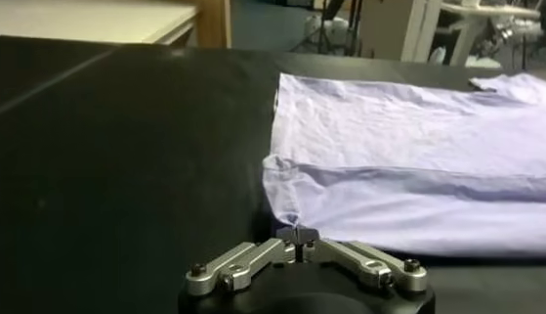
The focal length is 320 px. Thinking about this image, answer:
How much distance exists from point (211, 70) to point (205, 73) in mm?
14

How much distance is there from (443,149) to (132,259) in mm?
307

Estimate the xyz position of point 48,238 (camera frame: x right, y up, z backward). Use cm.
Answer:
(-15.7, -5.6, -22.7)

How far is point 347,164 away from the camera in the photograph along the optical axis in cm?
30.4

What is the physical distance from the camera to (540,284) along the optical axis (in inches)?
8.37

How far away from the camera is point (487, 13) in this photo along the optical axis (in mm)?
1211

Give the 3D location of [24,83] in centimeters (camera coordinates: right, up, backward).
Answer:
(-34.6, 10.2, -45.4)

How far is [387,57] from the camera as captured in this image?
1.440 metres

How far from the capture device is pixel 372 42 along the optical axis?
5.428 ft

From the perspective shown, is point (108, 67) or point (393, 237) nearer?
point (393, 237)

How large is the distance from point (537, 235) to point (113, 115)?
44.2 cm

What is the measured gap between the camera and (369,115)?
39.4cm

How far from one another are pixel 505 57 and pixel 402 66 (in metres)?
3.776

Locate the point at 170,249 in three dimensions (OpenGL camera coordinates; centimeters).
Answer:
(-7.1, -6.4, -22.3)

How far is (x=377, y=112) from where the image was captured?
40.3 cm

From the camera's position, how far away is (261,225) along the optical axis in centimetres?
25.4

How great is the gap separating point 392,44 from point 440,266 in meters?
1.335

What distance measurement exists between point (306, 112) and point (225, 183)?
0.528 feet

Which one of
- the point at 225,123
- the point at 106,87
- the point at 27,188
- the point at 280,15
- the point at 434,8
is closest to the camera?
the point at 27,188

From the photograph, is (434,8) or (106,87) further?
(434,8)

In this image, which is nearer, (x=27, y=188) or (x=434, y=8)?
(x=27, y=188)

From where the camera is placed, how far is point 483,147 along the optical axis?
337mm

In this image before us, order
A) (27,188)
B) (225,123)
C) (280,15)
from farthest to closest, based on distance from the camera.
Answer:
(280,15) → (225,123) → (27,188)
